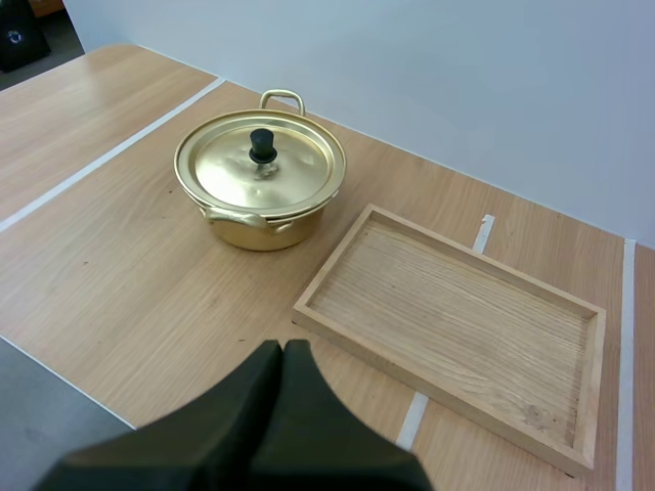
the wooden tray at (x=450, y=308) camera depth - 38.5cm
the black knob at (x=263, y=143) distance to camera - 37.7cm
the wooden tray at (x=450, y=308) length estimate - 26.0cm
